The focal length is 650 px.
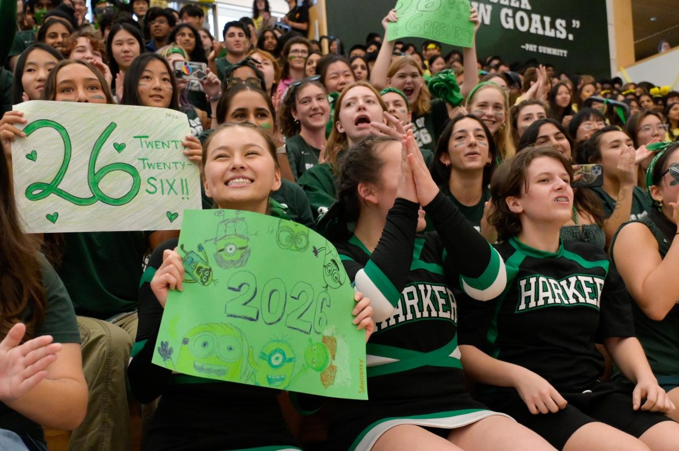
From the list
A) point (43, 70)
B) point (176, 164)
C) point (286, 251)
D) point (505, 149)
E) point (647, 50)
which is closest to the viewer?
point (286, 251)

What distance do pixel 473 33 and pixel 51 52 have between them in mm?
2604

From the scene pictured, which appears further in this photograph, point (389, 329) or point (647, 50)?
point (647, 50)

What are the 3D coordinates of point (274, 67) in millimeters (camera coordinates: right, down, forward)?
(-515, -1247, 5121)

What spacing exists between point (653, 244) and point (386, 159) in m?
1.05

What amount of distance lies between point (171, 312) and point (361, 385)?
0.47m

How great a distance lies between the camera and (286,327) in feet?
4.89

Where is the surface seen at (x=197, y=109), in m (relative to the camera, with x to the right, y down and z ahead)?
(-0.90, -0.73, 4.09)

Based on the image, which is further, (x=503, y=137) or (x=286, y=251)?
(x=503, y=137)

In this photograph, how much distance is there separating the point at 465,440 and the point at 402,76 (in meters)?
3.06

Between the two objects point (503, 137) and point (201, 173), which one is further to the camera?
point (503, 137)

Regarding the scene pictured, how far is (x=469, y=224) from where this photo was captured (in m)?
1.89

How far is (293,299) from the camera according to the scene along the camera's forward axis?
1.52 m

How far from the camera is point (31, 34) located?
5.14 metres

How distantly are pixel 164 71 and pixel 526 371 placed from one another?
2.29 m

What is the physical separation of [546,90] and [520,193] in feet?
16.7

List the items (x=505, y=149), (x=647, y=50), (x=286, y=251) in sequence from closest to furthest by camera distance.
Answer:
1. (x=286, y=251)
2. (x=505, y=149)
3. (x=647, y=50)

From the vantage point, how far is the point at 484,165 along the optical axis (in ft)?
10.1

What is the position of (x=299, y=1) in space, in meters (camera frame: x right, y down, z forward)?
(-0.56, -3.18, 9.20)

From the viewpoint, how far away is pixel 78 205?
1991 millimetres

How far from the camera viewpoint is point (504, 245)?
7.36 ft

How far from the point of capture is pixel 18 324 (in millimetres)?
1134

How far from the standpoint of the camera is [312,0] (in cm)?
928
